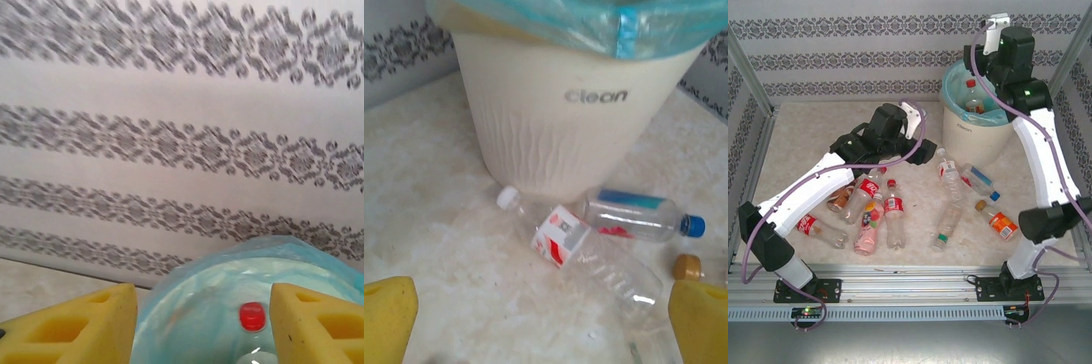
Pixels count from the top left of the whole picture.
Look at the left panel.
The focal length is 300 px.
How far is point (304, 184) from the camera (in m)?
0.404
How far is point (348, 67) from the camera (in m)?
0.307
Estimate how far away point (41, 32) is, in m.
0.344
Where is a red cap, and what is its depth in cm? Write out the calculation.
Pixel: (251, 316)
Edges: (251, 302), (251, 331)
Size in the image = 331 - 302 = 29 px
Physical size ≈ 3.1 cm
Distance = focal length * physical size / size in the image = 300 * 3.1 / 29 = 32.1 cm
